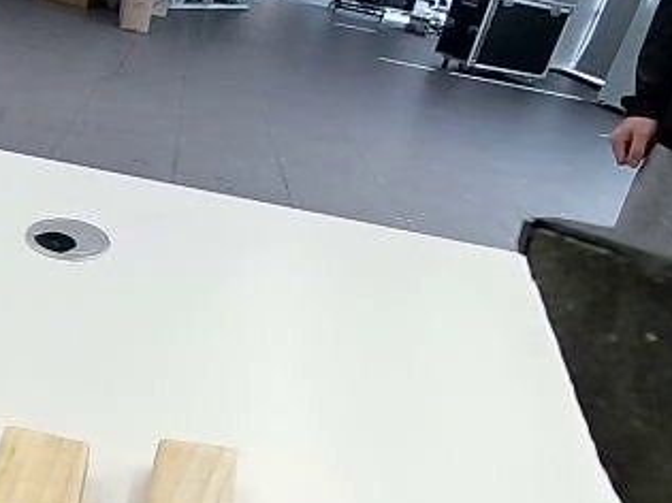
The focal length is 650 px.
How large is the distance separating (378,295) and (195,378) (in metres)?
0.179

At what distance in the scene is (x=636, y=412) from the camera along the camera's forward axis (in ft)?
0.260

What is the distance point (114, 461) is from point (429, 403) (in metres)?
0.186

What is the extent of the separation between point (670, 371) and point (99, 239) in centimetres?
41.2

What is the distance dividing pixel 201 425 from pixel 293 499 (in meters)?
0.055

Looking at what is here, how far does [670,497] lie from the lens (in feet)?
0.243

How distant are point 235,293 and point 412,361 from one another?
0.119 meters

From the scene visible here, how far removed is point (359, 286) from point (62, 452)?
279 mm

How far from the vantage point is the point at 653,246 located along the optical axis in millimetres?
79

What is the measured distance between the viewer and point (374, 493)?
1.036ft

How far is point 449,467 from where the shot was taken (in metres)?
0.349

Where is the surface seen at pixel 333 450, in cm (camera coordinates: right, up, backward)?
(-0.3, -9.7, -33.2)

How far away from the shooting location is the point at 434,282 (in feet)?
1.749

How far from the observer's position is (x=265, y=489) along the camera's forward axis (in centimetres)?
29.4

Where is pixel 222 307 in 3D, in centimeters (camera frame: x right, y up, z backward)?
(-7.2, -3.6, -40.9)

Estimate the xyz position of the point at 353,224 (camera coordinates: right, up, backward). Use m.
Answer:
(0.014, 0.024, -0.587)

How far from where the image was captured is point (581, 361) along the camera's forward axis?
0.294ft

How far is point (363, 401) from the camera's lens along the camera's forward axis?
1.227 feet
